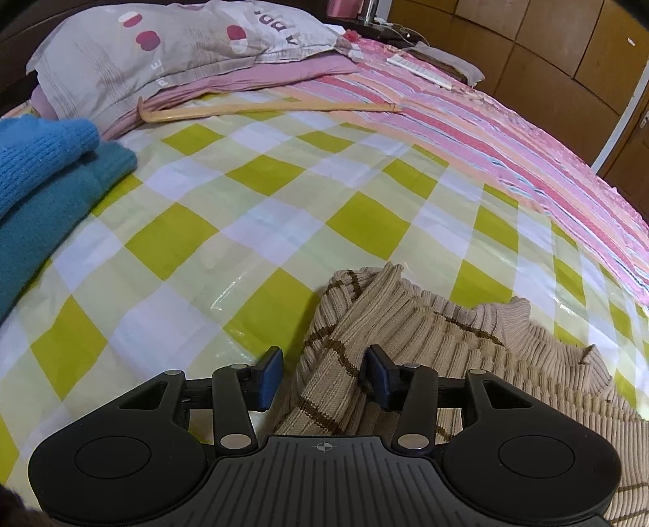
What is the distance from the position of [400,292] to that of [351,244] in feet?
0.24

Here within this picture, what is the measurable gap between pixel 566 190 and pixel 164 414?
68.2cm

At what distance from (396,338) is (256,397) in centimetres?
8.1

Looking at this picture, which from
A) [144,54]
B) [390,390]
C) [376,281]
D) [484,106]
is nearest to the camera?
[390,390]

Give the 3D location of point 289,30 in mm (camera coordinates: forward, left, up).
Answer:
(441, 73, 493)

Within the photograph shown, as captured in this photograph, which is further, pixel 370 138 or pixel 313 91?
pixel 313 91

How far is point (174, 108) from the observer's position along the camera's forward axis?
32.9 centimetres

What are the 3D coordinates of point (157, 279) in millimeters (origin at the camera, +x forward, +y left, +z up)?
(181, 114, 0)

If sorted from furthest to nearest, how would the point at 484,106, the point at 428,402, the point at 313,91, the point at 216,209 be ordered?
1. the point at 484,106
2. the point at 313,91
3. the point at 216,209
4. the point at 428,402

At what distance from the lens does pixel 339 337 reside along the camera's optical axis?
137mm

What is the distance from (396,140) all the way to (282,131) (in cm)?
15.8

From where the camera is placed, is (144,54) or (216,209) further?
(144,54)

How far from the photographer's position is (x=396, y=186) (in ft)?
0.95

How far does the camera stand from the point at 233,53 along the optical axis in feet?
1.22

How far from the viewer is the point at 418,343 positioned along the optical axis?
14.9cm

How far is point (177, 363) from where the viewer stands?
15.3cm

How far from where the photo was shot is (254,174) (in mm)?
262

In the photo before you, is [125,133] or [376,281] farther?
[125,133]

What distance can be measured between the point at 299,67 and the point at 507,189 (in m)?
0.44

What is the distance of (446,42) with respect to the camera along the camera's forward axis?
1.40 m

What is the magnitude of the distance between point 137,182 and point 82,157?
0.215 feet

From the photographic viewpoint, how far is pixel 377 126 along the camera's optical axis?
40.7 centimetres

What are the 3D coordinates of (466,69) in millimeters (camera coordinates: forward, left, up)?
(925, -579, 874)
